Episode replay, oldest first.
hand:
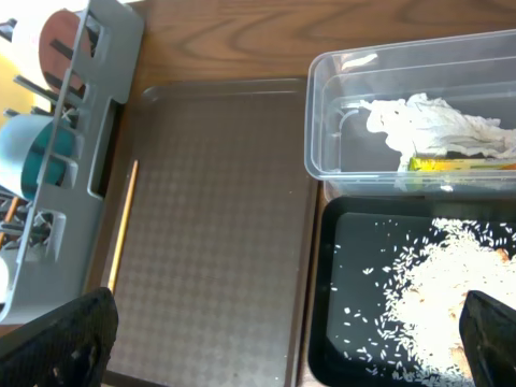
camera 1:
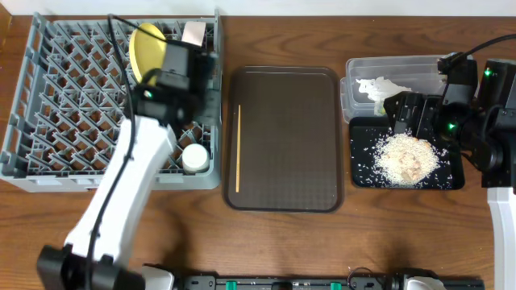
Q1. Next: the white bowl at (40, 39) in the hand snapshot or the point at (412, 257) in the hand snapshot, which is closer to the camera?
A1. the point at (412, 257) in the hand snapshot

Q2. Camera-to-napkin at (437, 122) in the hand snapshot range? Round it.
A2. roughly 36 cm

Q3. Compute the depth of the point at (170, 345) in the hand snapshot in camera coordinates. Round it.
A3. roughly 43 cm

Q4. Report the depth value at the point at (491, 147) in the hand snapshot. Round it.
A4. roughly 34 cm

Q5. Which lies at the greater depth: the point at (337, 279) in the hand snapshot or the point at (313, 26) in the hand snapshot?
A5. the point at (313, 26) in the hand snapshot

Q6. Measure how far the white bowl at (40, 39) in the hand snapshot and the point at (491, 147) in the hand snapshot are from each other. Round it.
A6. roughly 55 cm

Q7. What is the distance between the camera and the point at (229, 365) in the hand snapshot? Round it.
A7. roughly 39 cm

